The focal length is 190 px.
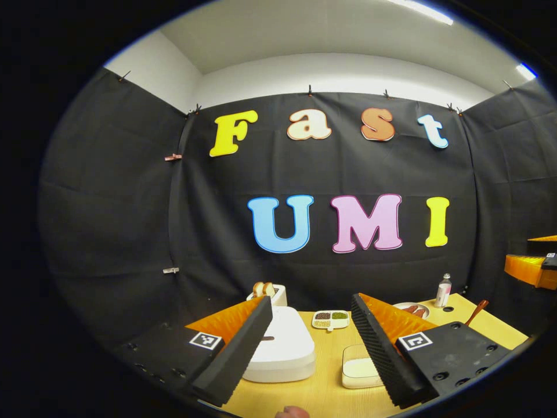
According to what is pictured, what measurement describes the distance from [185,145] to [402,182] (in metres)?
1.301

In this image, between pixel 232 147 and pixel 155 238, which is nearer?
pixel 155 238

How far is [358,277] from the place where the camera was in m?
0.760

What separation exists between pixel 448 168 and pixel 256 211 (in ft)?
3.488

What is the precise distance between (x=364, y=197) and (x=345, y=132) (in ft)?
1.337

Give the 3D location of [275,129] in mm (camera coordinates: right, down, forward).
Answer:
(-31, -512, 965)

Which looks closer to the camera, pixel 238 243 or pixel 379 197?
pixel 379 197

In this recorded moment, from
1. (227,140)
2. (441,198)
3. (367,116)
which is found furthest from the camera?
(227,140)

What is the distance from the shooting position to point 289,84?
1036 millimetres

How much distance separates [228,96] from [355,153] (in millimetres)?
1023

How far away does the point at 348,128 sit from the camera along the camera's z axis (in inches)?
33.54

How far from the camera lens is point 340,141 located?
86.2 centimetres

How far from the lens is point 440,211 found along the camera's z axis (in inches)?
25.45

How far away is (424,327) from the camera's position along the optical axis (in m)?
0.053

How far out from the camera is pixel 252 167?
3.147ft

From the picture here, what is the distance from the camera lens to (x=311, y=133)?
917 millimetres

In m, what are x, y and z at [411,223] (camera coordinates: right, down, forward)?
(0.609, 0.073, 0.697)
